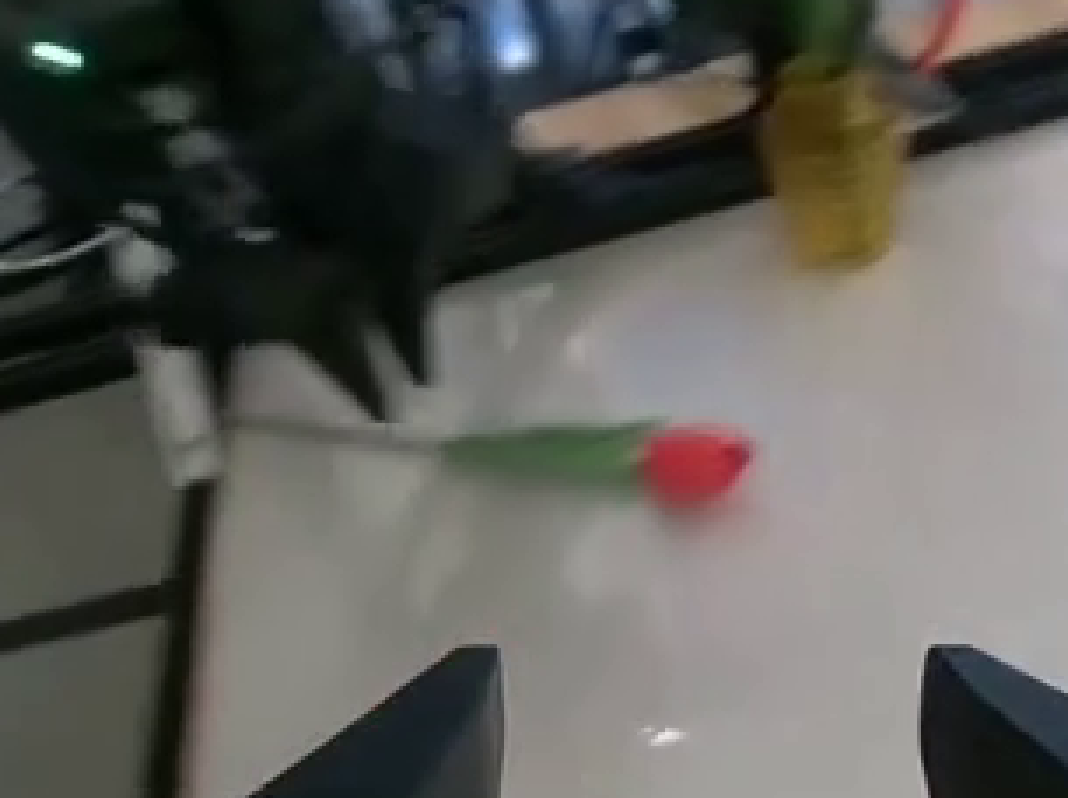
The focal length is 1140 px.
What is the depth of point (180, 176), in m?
0.395
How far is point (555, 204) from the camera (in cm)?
64.8
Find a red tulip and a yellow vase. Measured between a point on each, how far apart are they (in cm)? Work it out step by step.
Red tulip: pixel (695, 453), depth ≈ 49.5 cm
Yellow vase: pixel (835, 152), depth ≈ 57.4 cm
Offset across the image ≈ 17.3 cm
Depth offset = 57.4 − 49.5 = 7.9 cm
Straight-line distance = √(offset across the image² + depth offset²) = √(17.3² + 7.9²) = 19.0 cm
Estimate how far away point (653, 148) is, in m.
0.695
